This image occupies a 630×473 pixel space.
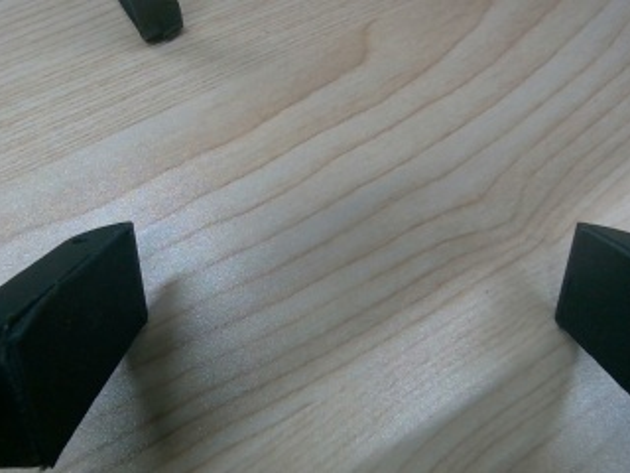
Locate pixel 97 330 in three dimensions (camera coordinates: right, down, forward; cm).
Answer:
(-4.0, 1.7, 7.7)

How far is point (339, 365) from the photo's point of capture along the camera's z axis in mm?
127

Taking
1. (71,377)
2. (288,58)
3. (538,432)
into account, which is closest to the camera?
(71,377)

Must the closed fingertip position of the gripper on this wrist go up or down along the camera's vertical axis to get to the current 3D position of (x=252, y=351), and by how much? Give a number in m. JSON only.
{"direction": "down", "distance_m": 0.027}

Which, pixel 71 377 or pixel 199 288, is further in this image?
pixel 199 288

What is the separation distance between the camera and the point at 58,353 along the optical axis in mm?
70

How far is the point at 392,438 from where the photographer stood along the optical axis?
120mm

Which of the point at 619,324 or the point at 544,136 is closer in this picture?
the point at 619,324

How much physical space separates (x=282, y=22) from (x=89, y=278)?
14.0 centimetres

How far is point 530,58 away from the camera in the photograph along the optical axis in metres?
0.171

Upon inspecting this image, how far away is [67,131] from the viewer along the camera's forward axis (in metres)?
0.153

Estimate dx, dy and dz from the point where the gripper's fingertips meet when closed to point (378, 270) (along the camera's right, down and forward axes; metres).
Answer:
(0.010, 0.003, 0.021)

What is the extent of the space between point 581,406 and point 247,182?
0.123 meters

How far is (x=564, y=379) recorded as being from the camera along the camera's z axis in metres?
0.126

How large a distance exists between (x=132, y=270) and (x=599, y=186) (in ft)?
0.505

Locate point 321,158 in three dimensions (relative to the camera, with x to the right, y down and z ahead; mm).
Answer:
(2, -27, 149)

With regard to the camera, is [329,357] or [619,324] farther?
[329,357]

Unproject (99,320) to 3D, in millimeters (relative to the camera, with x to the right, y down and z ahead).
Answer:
(-40, 15, 78)

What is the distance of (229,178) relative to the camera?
14.5cm

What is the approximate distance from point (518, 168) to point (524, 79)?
0.040 meters

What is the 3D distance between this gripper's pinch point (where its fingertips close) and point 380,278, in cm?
2.4

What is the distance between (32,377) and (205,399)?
64 millimetres

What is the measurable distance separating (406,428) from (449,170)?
85mm

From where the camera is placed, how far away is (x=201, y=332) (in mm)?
129

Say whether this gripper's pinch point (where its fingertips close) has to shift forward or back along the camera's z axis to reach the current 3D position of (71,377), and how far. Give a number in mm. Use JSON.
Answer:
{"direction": "back", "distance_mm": 41}

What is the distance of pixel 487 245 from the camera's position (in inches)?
5.57

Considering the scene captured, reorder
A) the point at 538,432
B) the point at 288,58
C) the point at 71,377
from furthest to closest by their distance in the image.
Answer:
the point at 288,58 > the point at 538,432 > the point at 71,377
